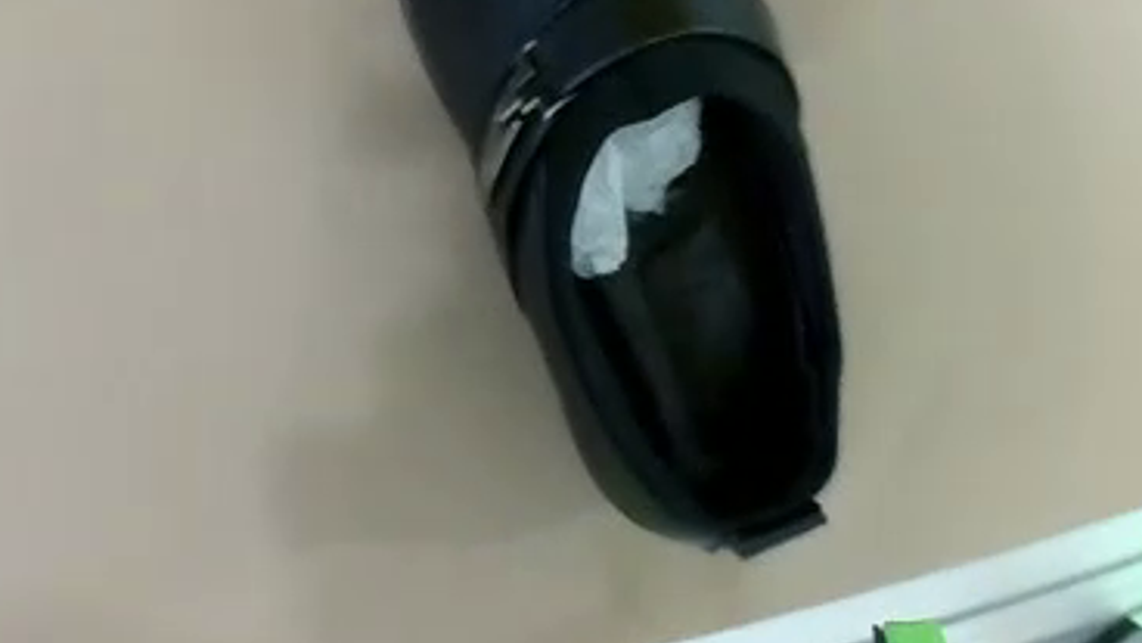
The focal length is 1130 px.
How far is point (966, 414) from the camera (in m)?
0.374
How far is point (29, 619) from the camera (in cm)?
33.3
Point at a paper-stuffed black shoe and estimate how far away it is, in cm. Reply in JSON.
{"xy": [594, 32], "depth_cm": 24.7}
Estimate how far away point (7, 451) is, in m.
0.322
